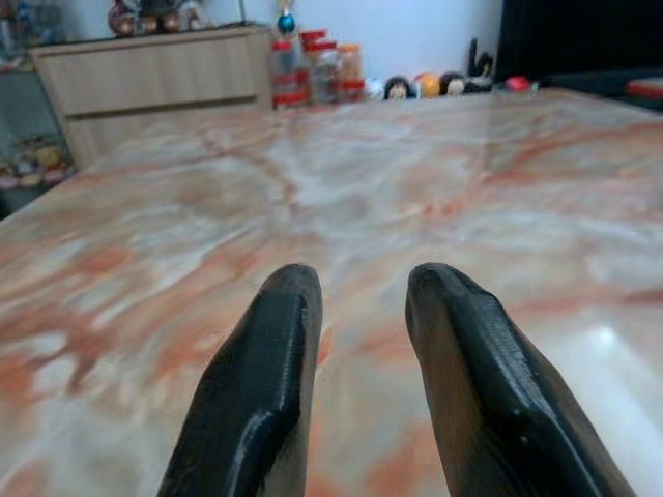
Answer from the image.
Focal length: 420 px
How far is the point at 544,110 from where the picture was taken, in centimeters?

Approximately 76 centimeters.

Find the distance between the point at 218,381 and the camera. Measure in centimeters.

The camera is 6 centimeters from the point at 218,381.

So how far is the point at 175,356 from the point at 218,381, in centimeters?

My estimate is 20 centimeters.

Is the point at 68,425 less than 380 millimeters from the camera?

yes

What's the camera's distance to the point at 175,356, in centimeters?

25 centimeters, roughly.

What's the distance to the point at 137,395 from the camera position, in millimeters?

The point at 137,395 sits about 224 millimeters away.

